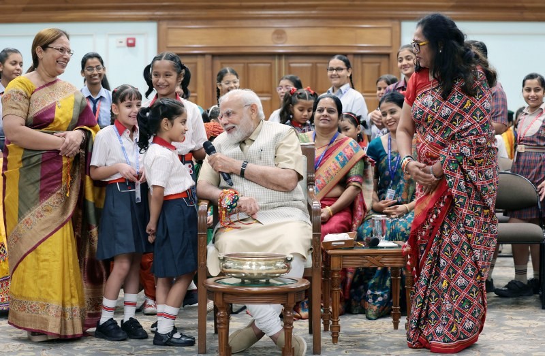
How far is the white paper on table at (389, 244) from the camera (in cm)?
388.3
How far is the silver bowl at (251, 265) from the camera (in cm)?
300.2
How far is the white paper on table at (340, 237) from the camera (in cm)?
385.4
